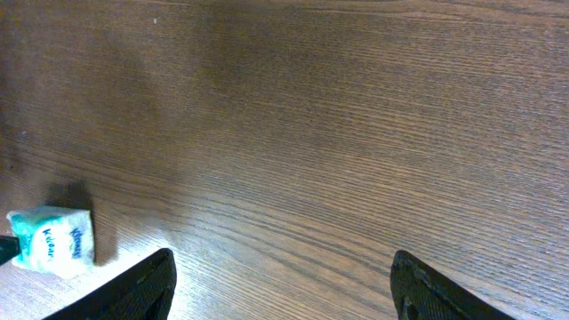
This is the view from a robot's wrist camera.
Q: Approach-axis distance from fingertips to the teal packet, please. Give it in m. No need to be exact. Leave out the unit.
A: 0.11
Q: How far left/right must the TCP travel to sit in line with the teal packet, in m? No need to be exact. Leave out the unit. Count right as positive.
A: -0.18
